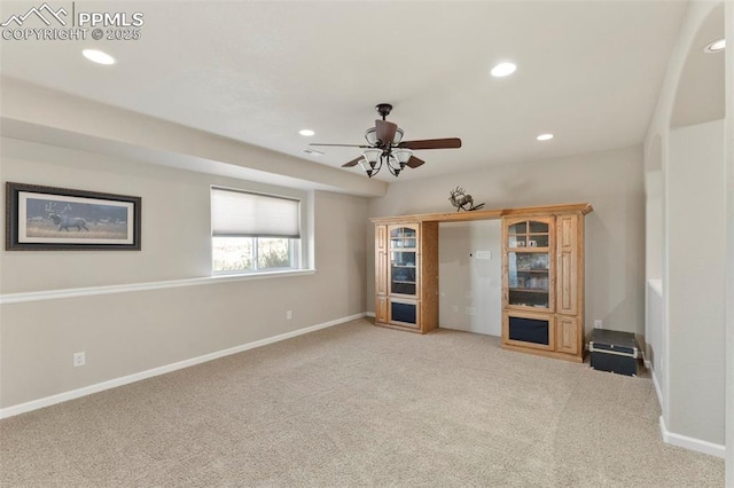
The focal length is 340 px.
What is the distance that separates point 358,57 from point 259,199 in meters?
3.33

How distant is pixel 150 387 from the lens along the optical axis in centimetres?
343

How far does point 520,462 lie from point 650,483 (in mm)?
713

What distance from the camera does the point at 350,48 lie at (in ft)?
6.87

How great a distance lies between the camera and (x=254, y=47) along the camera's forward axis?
2.06 meters

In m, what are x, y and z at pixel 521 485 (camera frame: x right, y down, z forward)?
(0.92, 1.43, 2.01)

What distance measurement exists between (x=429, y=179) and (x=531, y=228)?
2.06 metres

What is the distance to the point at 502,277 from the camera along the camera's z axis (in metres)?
4.63

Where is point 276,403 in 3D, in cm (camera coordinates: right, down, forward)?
(-81, 144, 306)

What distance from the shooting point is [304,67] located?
2303 millimetres

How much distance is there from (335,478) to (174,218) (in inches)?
132

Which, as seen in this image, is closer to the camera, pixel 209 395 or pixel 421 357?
pixel 209 395

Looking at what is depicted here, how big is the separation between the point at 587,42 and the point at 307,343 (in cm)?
451

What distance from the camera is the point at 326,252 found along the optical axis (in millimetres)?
5988

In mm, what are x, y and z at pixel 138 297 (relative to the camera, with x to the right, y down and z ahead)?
(-2494, 581, 3689)

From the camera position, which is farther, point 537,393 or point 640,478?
point 537,393

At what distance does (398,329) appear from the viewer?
568 centimetres

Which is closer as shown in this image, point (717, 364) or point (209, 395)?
point (717, 364)

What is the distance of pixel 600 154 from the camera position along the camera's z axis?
175 inches

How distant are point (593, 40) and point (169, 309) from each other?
15.1ft

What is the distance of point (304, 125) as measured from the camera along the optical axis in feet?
11.2

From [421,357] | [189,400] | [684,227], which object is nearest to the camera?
[684,227]

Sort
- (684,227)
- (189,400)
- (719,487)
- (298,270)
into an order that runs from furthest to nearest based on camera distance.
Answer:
(298,270), (189,400), (684,227), (719,487)
